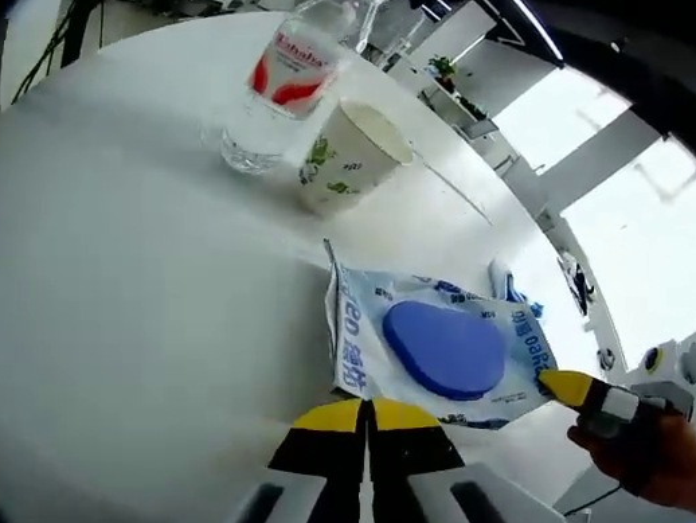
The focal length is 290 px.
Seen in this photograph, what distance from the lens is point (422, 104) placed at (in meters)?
0.892

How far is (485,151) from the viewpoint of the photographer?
329.5 centimetres

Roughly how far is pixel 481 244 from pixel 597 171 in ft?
10.119

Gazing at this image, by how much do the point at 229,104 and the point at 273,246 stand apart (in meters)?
0.173

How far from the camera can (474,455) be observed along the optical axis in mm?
187

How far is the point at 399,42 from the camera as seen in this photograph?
203.2cm

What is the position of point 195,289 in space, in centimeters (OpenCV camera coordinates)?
(-8.3, 1.4, 13.8)

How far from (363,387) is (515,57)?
6.285 metres

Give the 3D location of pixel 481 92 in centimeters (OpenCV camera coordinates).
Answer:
(244.4, -324.3, 421.8)

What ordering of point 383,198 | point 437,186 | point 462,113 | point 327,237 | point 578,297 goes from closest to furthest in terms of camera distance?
1. point 327,237
2. point 383,198
3. point 437,186
4. point 578,297
5. point 462,113

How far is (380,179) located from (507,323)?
0.166 m

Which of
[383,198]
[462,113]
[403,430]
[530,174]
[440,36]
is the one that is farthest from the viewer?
[440,36]

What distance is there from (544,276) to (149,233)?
932mm

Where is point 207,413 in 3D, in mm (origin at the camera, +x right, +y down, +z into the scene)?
(-68, 71, 109)

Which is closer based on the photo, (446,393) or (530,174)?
(446,393)

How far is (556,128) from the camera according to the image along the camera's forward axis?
273.3 cm

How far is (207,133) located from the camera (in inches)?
7.87

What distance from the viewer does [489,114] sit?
389.4 cm

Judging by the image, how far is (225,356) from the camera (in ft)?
0.426

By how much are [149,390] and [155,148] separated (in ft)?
0.536

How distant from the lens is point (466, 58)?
4.875 metres

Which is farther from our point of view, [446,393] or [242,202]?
[242,202]

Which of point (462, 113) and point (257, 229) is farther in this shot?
point (462, 113)
